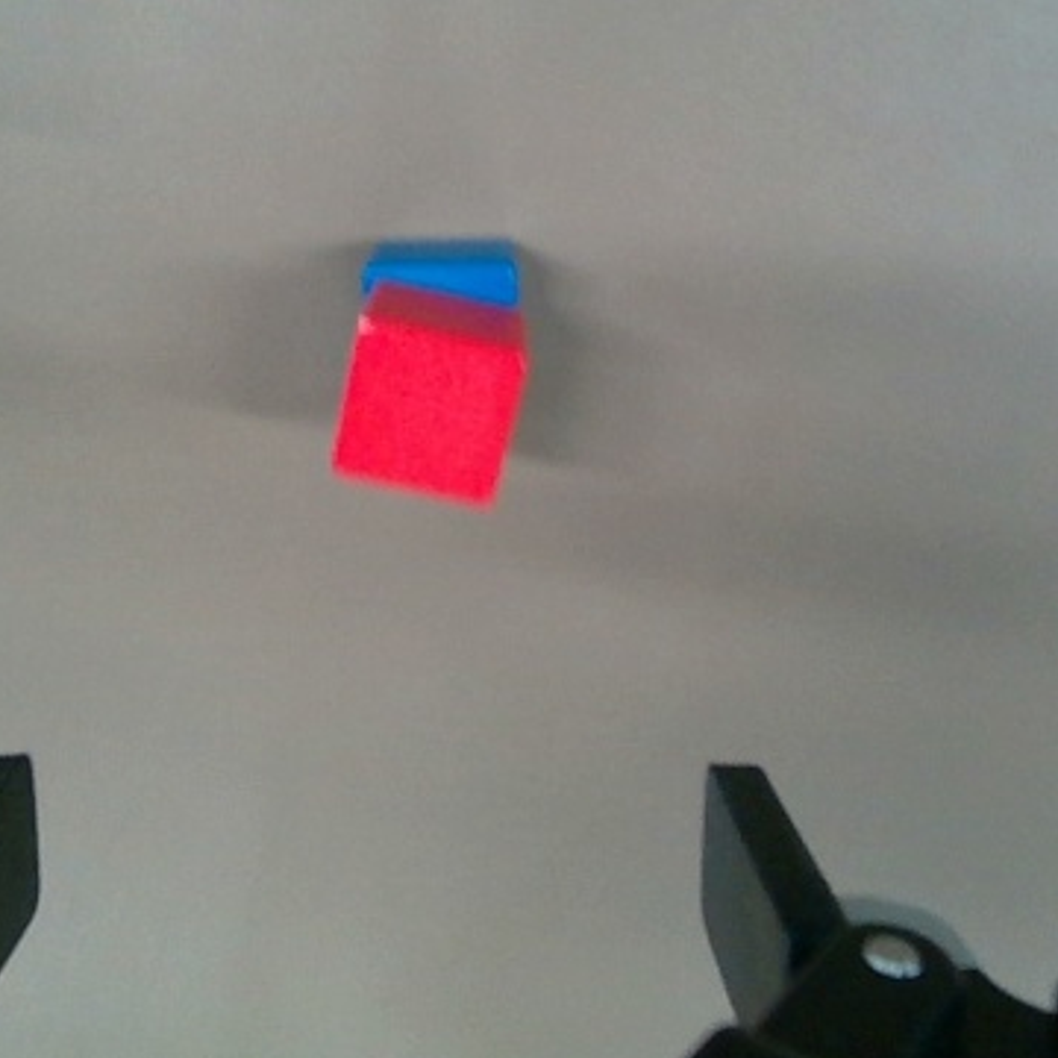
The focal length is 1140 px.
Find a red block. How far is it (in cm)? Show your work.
Location: (439, 360)
Endpoints: (411, 489), (454, 297)
Apparent span = √((454 − 411)² + (489 − 297)²) = 197 px
True span ≈ 6.0 cm
Distance from the camera = focal length × true span ÷ apparent span = 1140 × 6.0 ÷ 197 = 34.7 cm
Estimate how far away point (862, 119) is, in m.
0.390
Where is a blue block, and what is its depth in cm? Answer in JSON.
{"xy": [454, 268], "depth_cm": 36.7}
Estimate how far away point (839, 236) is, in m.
0.402
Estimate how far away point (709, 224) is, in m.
0.402
